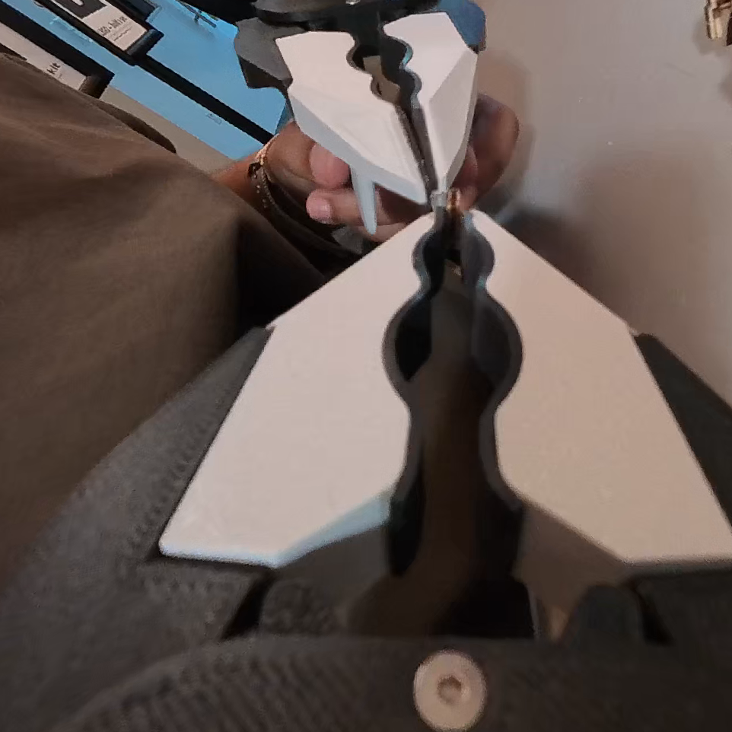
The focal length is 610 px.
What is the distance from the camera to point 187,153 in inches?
158.52

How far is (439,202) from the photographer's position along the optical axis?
14.7cm

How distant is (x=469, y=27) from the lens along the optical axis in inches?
7.56

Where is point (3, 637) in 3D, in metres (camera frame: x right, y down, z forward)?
(-0.033, 0.024, 0.067)

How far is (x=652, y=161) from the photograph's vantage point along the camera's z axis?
199 mm

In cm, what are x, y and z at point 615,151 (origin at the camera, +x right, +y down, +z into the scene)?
(9.7, -8.4, 21.7)

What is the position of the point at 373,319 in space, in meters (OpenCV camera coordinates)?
(0.002, -0.008, 0.098)

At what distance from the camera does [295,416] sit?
0.084 metres

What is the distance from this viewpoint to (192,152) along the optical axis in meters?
4.050

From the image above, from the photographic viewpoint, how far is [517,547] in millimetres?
75

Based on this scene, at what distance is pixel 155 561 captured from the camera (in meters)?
0.071

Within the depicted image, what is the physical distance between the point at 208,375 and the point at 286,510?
2.7 centimetres

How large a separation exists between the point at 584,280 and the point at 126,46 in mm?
996

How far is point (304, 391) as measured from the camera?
87 mm

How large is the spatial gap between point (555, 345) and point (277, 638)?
0.173 ft
